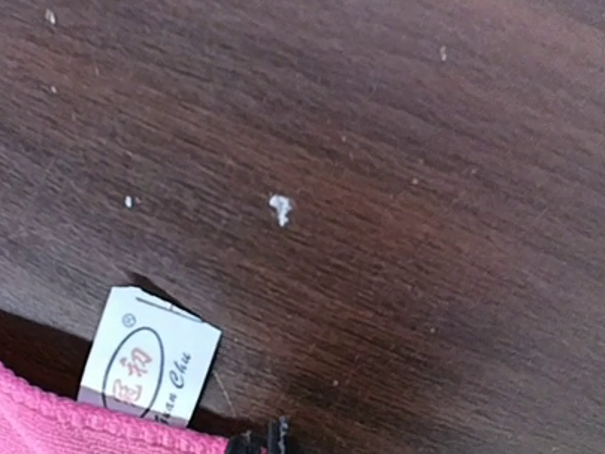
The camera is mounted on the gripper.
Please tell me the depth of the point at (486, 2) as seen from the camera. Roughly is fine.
approximately 10 cm
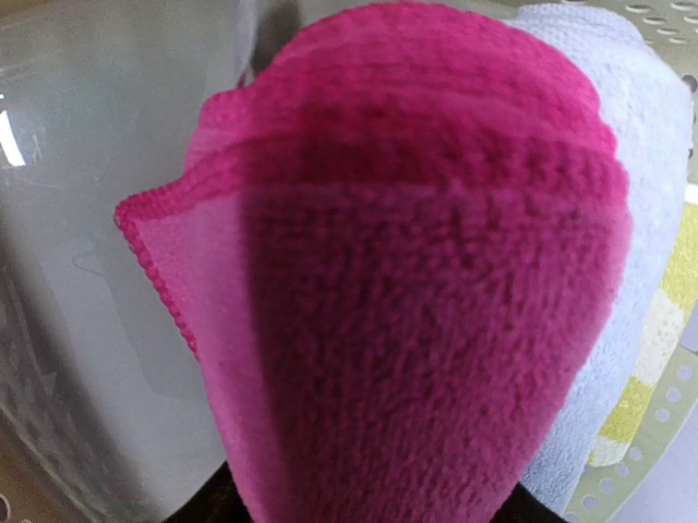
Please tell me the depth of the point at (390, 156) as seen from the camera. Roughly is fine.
approximately 4 cm
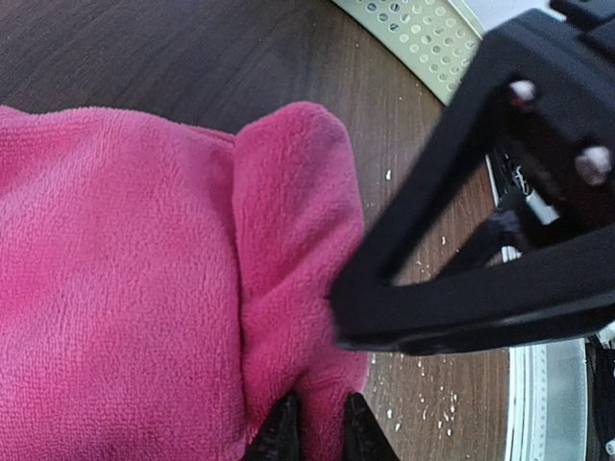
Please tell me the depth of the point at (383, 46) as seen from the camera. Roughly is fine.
approximately 28 cm
